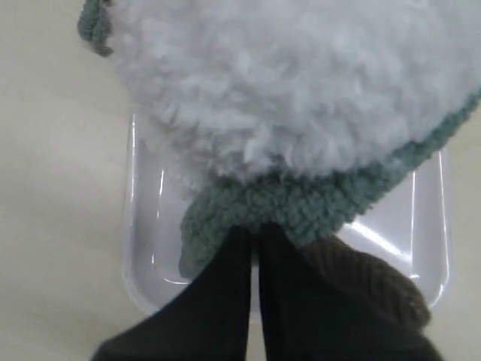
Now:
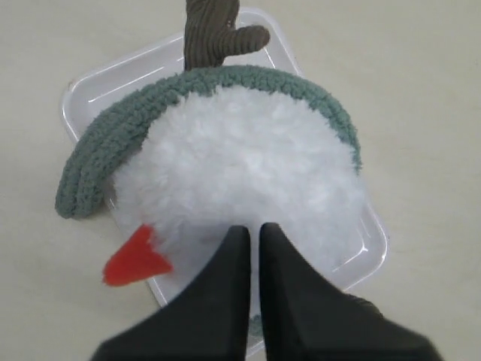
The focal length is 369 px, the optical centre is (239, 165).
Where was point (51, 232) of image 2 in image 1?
[42, 129]
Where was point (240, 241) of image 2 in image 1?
on the gripper
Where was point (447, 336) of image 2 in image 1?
out of view
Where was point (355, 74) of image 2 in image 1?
out of view
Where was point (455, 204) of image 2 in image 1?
out of view
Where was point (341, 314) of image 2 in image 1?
on the gripper
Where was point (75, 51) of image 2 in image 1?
out of view
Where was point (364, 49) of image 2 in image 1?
out of view
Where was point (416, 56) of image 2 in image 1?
out of view
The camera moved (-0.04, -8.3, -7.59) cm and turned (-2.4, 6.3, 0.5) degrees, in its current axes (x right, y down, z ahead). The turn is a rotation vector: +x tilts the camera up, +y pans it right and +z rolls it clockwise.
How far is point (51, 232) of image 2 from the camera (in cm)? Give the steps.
Match in image 1: (42, 129)
Lens distortion: small
With the camera's turn undone = (42, 129) rotated by (2.4, -6.3, -0.5) degrees = (-15, 112)
Parallax in y = 112 - 232 = -120 px
Pixels from centre = 112 - 165 = -53 px
Depth = (focal length × move down - pixels from centre × move ahead) / parallax = (369 × (-8.3) - (-53) × (-7.59)) / (-120) = (-3062.7 - 402.27) / (-120) = -3464.97 / (-120) = 28.9 cm
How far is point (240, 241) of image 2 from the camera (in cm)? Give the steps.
Match in image 1: it moves with the camera, so can't triangulate
Depth ≈ 10.2 cm
